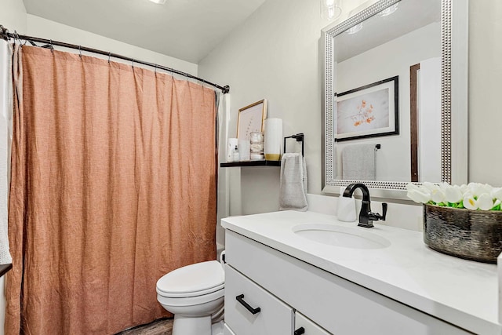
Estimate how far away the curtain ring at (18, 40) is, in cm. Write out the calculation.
Edge pixels: (14, 30), (22, 44)
True size ~ 9.2 cm
Apparent size = sqrt((22 - 14)**2 + (44 - 30)**2) = 16 px
Focal length ~ 240 px
Distance = focal length * true size / apparent size = 240 * 9.2 / 16 = 138.0 cm
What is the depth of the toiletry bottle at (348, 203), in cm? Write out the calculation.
Edge pixels: (344, 186), (344, 221)
True size ~ 16.3 cm
Apparent size = 221 - 186 = 35 px
Distance = focal length * true size / apparent size = 240 * 16.3 / 35 = 111.8 cm
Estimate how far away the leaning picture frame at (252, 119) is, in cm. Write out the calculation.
Edge pixels: (249, 104), (248, 139)
True size ~ 27.3 cm
Apparent size = sqrt((249 - 248)**2 + (139 - 104)**2) = 35 px
Distance = focal length * true size / apparent size = 240 * 27.3 / 35 = 187.2 cm
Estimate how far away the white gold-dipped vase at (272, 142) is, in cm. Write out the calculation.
Edge pixels: (273, 117), (273, 161)
True size ~ 28.0 cm
Apparent size = 161 - 117 = 44 px
Distance = focal length * true size / apparent size = 240 * 28.0 / 44 = 152.7 cm
